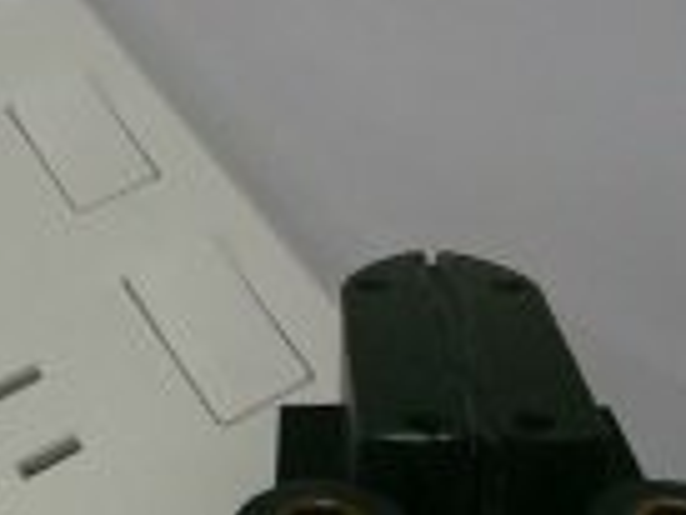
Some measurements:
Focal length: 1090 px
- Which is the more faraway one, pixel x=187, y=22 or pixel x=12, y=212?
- Pixel x=187, y=22.
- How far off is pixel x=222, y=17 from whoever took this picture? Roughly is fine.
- 9in.
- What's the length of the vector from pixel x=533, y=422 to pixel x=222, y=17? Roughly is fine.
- 6in.
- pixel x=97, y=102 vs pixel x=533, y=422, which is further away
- Pixel x=97, y=102.
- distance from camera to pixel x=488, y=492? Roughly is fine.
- 3in.
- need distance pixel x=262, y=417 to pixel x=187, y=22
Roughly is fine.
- 5in.
